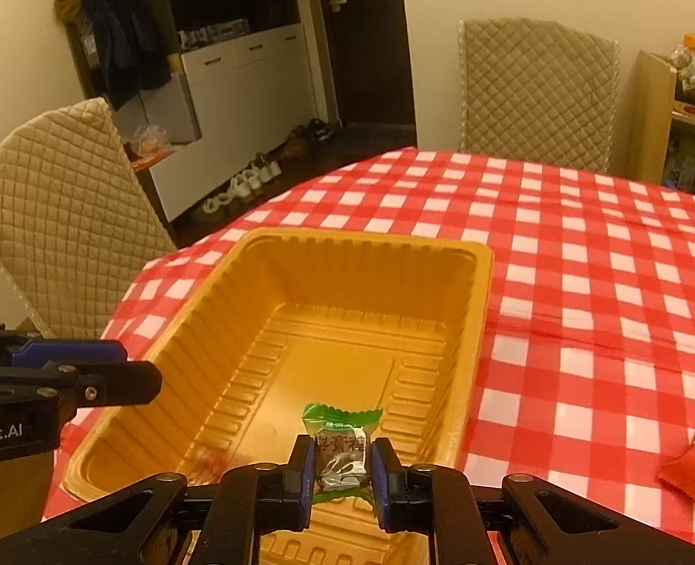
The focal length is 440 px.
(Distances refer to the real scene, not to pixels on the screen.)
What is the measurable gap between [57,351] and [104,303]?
0.836 m

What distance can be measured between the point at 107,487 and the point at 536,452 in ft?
0.904

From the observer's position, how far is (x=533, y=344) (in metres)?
0.327

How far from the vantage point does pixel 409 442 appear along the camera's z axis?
273 millimetres

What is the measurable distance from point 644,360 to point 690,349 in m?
0.057

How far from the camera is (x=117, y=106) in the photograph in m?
1.909

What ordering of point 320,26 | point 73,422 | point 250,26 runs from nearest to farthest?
point 73,422, point 250,26, point 320,26

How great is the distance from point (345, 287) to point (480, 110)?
37.35 inches

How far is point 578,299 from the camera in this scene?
0.364 m

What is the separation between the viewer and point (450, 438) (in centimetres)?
20.1

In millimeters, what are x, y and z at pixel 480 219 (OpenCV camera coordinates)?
(151, -74, 487)

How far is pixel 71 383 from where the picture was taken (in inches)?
5.19

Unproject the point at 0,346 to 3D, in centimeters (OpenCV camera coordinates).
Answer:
(-15.4, 2.3, 14.9)

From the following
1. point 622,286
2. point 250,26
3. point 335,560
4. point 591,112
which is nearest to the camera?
point 335,560

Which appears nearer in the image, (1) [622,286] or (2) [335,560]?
(2) [335,560]

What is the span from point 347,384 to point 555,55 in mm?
1073

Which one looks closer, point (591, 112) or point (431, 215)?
point (431, 215)

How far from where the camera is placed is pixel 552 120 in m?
1.041

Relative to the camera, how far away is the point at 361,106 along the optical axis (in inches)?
125.53

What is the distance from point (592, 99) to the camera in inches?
37.97

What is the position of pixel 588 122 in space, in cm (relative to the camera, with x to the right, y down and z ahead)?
(63.4, -44.5, 99.9)

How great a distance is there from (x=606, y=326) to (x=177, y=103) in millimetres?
2261
